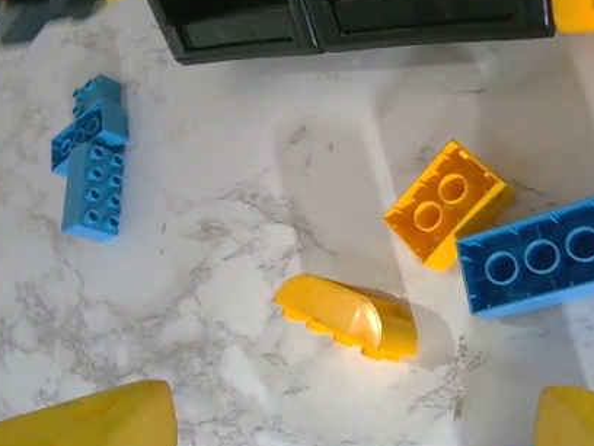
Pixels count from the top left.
1. Which direction, left or right from the camera's perspective, does the curved yellow lego at pixel (367, 319) travel if someone pushes it directly away from the blue lego at pixel (571, 252)?
Left.
2. If a person looks straight into the lens, is the curved yellow lego at pixel (367, 319) on their right side relative to the blue lego at pixel (571, 252)?
Yes.
